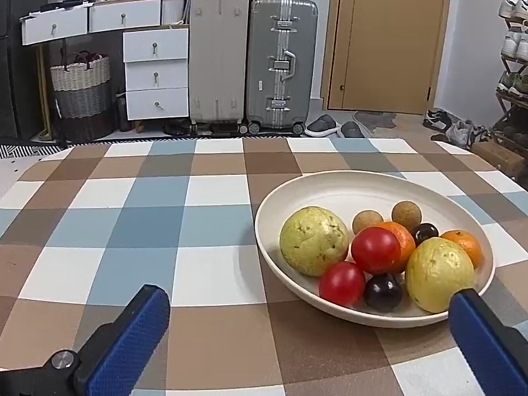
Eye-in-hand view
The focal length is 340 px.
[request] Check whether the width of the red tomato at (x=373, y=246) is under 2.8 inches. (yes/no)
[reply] yes
